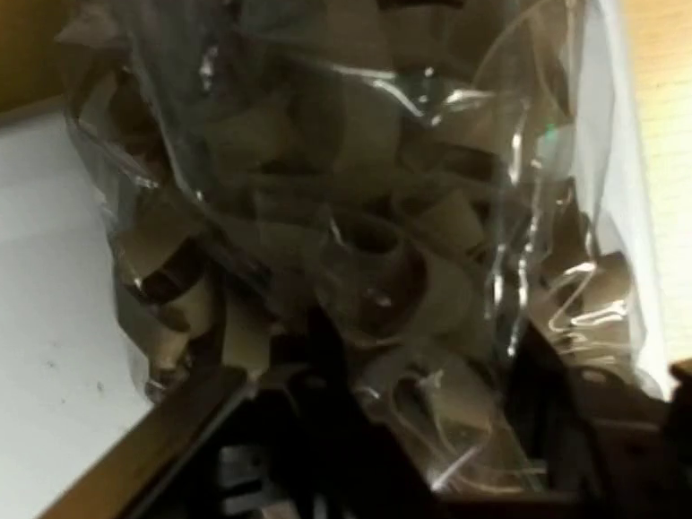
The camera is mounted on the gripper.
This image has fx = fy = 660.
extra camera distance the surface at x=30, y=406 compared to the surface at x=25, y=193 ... 4.1 cm
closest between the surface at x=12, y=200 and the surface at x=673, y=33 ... the surface at x=12, y=200
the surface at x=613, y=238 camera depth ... 21.2 cm
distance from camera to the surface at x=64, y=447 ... 28.6 cm
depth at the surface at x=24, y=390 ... 27.3 cm
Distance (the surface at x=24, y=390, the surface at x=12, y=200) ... 8.7 cm
